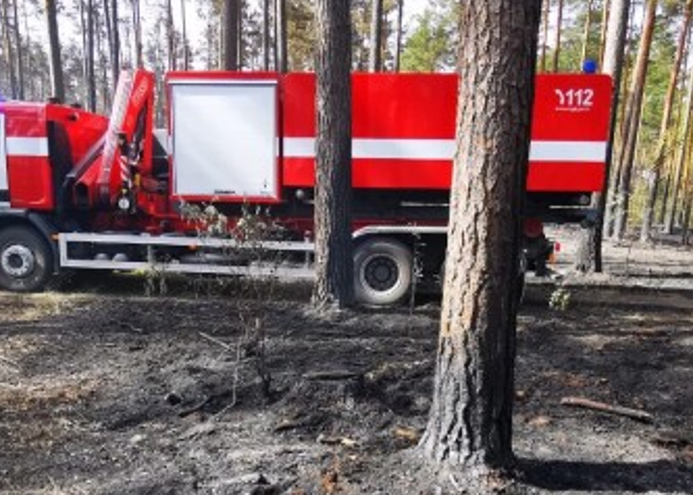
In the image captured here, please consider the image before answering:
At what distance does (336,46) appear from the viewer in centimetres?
718

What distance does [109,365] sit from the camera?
5766 mm

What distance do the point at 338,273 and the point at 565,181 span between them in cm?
365

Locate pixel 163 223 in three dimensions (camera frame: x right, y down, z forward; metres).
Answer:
(-2.99, -0.34, 10.05)

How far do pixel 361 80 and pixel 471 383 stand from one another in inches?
253

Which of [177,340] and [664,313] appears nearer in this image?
[177,340]

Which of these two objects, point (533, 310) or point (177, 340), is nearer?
point (177, 340)

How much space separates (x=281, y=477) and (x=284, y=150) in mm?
6417

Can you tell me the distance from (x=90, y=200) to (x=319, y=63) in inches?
191

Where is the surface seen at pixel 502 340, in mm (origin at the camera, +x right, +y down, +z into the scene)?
(849, 512, 3193)

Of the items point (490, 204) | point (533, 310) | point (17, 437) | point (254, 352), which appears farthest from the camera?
point (533, 310)

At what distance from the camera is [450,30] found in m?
28.2

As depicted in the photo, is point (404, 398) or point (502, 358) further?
point (404, 398)

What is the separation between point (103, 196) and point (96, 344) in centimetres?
413

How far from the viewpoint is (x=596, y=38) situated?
28845mm

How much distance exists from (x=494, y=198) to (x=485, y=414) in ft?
3.88

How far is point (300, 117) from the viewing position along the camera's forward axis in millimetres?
9143

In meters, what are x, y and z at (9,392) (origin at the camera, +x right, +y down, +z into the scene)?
(-2.88, 1.26, 5.14)

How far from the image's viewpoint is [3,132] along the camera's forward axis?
9434 mm

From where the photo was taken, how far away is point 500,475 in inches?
126

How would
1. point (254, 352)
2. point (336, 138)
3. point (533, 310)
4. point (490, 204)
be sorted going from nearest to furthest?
1. point (490, 204)
2. point (254, 352)
3. point (336, 138)
4. point (533, 310)

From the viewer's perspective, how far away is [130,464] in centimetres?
376

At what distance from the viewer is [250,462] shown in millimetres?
3684
